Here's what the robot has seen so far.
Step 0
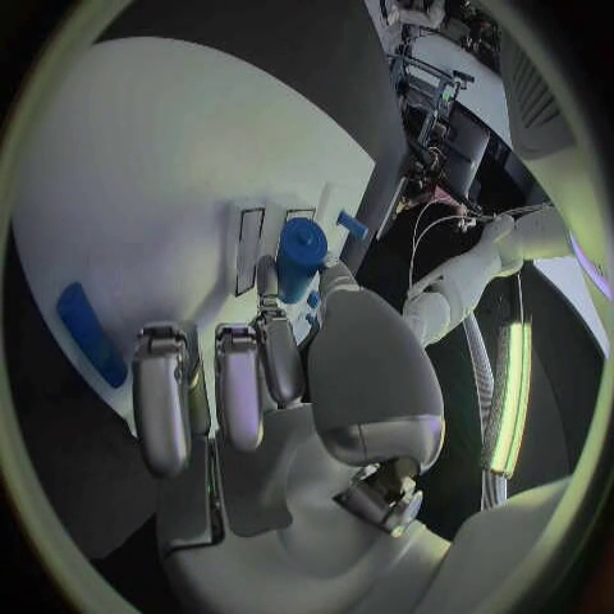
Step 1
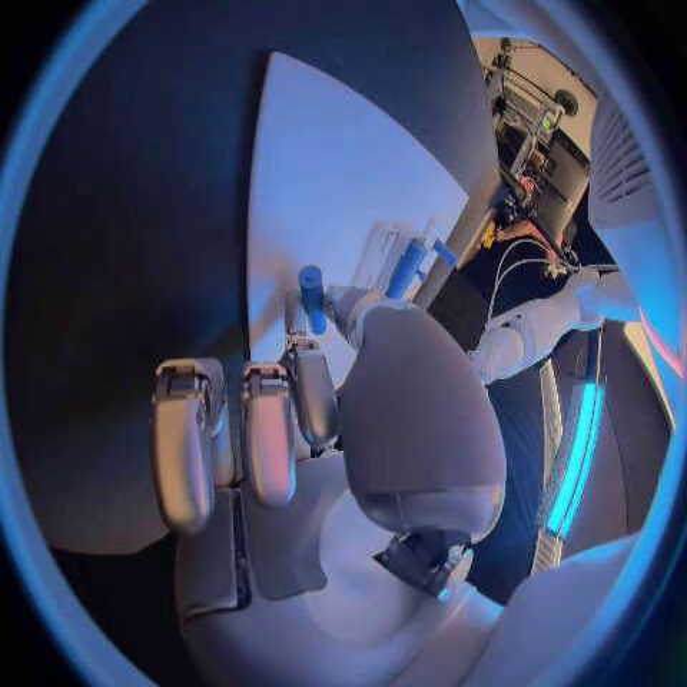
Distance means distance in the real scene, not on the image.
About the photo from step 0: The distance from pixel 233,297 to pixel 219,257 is 0.04 m.
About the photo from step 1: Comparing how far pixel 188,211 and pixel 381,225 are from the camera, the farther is pixel 381,225.
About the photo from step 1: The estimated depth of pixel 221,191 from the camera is 0.06 m.
